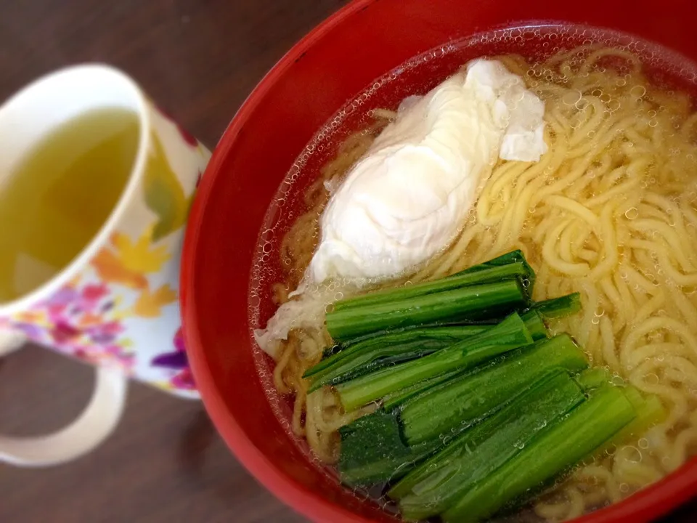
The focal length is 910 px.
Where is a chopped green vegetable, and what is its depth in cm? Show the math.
Pixel: (430, 309)
Endpoints: (327, 325), (524, 293)
Size in pixels = √((524 − 327)² + (325 − 293)²) = 200 px
Actual size ≈ 5.0 cm
Depth = focal length × actual size ÷ size in pixels = 910 × 5.0 ÷ 200 = 22.8 cm
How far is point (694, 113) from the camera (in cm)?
24.7
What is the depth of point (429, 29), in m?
0.26
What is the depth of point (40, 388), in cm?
27.4
